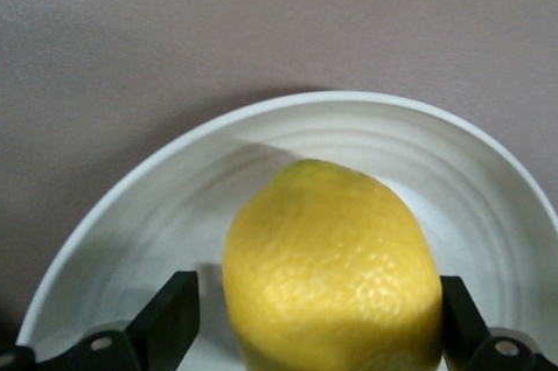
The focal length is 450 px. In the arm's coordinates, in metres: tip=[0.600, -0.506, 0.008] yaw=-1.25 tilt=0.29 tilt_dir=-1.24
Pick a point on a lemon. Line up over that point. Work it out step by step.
Lemon: pixel (333, 284)
Spot straight below the gripper: (318, 300)
Gap right in the picture ≈ -0.006 m, after correcting for the viewing angle (in raw pixels, the point is right of the landing spot)
Gap up in the picture ≈ 0.028 m
Picture right, in the arm's axes = (cos(yaw), sin(yaw)) = (cos(-1.25), sin(-1.25)) = (0.315, -0.949)
Picture up, in the arm's axes = (-sin(yaw), cos(yaw)) = (0.949, 0.315)
Move = gap right * picture right + gap up * picture up = -0.006 * (0.315, -0.949) + 0.028 * (0.949, 0.315) = (0.025, 0.015) m
New position = tip + move = (0.600, -0.506) + (0.025, 0.015) = (0.625, -0.491) m
Length of the move = sqrt(0.025^2 + 0.015^2) = 0.029 m
Lined up before moving (within 0.02 m)? 0.029 >= 0.02, so no
